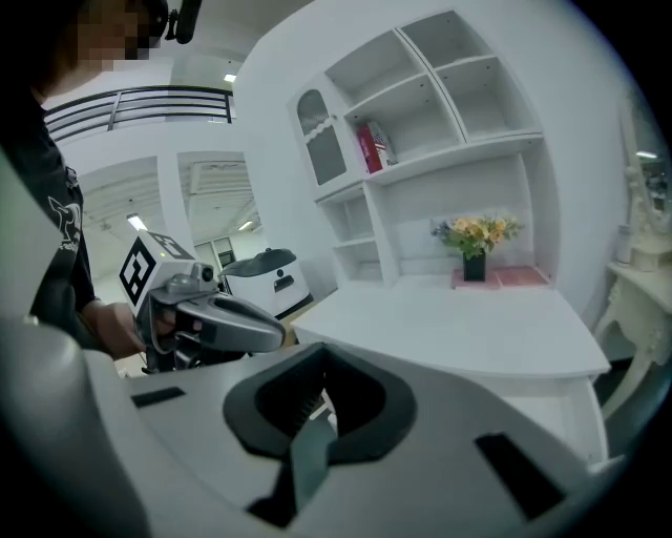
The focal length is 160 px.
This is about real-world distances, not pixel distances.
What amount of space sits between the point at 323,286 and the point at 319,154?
1.00m

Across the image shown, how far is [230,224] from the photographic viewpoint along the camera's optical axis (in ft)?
15.51

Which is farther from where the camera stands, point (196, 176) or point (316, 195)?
point (196, 176)

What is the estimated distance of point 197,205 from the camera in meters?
2.78

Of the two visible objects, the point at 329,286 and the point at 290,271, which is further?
the point at 329,286

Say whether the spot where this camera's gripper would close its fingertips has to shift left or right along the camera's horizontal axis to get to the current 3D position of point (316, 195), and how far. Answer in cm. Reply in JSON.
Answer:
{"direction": "left", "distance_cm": 6.4}

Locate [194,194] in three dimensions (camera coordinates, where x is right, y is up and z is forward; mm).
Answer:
(-2308, 1251, 2071)

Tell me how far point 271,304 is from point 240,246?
5.86m

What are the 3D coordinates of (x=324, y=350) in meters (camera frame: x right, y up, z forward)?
(-0.004, -0.057, 0.102)

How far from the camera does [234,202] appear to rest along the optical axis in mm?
3511

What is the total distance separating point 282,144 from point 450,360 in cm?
166.4

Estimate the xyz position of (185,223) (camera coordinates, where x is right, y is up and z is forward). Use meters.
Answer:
(-1.343, 0.417, 1.138)

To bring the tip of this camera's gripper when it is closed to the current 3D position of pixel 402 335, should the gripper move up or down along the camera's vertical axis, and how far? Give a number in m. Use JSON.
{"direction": "down", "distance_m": 0.144}

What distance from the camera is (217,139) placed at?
127.2 cm

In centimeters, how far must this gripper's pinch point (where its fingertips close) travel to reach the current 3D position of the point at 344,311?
56.6

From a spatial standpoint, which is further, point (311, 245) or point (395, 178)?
point (311, 245)

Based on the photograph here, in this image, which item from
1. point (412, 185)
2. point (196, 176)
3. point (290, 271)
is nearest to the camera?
point (412, 185)

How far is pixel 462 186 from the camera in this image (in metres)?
0.55

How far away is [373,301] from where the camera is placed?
0.67 m

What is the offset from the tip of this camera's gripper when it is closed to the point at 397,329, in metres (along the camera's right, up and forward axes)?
(0.215, -0.137, 0.346)

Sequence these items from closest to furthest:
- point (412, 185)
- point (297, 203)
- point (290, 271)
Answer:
1. point (412, 185)
2. point (290, 271)
3. point (297, 203)

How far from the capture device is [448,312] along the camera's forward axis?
17.22 inches

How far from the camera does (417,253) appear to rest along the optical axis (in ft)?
2.62

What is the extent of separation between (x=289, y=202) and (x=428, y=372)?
4.694 ft

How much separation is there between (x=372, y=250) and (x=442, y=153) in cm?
64.4

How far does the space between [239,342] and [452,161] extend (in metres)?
0.85

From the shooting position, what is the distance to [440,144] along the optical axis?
53.1cm
